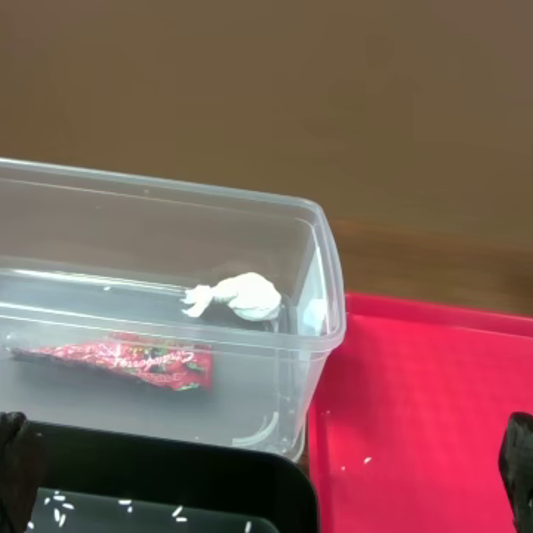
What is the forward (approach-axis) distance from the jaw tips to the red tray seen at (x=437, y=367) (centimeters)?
Approx. 24.4 centimeters.

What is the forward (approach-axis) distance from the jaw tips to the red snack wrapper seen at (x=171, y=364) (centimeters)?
Approx. 19.9 centimeters.

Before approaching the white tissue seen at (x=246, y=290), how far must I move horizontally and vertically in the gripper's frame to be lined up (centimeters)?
To line the gripper up with the white tissue seen at (x=246, y=290) in its own frame, it should move 2.0 centimeters left and 11.6 centimeters down.

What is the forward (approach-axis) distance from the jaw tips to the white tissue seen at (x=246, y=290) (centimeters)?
Approx. 27.0 centimeters.

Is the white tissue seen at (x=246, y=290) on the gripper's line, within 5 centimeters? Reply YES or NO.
NO

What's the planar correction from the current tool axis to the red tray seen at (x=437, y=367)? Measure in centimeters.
The in-plane displacement from the gripper axis to the red tray seen at (x=437, y=367) amounts to 13.5 centimeters right and 17.3 centimeters down.

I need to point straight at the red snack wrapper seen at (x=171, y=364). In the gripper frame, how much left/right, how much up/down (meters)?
The gripper should go 0.070 meters left and 0.135 meters down.

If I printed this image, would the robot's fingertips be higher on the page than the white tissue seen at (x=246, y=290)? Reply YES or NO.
NO.

